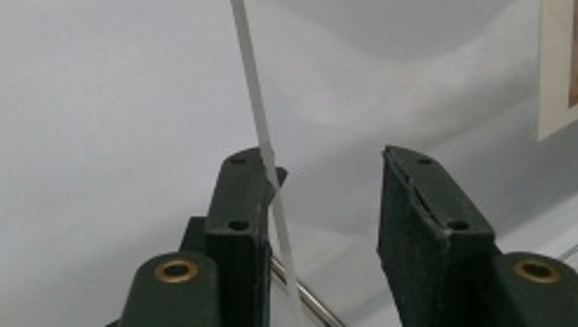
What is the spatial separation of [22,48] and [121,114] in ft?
0.200

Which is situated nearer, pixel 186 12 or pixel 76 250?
pixel 76 250

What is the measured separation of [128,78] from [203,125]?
0.137ft

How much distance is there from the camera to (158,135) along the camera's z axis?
199 mm

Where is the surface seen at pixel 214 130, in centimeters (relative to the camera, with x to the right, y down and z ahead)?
(-3.0, -1.3, 20.5)

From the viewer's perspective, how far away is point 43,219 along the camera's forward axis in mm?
168

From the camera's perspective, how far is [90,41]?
22.9 cm

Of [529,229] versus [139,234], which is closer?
[139,234]

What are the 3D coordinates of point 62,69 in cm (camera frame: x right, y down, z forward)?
(-9.7, -4.0, 21.5)

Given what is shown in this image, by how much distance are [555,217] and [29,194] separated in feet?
0.642

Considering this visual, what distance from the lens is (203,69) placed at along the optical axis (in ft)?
0.746

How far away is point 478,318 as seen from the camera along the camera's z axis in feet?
0.256

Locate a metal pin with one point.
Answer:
(330, 325)

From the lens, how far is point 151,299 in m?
0.065

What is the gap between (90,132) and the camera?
0.195m

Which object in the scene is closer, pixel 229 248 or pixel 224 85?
pixel 229 248

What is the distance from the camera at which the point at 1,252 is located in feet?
0.522

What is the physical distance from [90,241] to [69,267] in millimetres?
11
